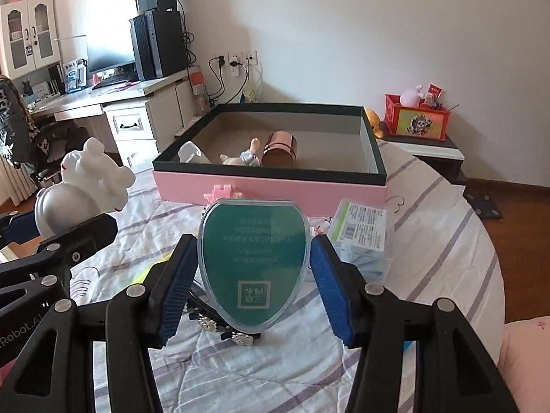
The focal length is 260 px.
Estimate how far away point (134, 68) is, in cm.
151.8
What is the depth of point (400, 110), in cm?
109.0
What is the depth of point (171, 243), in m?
0.267
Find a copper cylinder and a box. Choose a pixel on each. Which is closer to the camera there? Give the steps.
Copper cylinder: pixel (279, 154), depth ≈ 33.5 cm
Box: pixel (340, 163), depth ≈ 37.2 cm
Depths: 33.5 < 37.2
Closer to the camera: copper cylinder
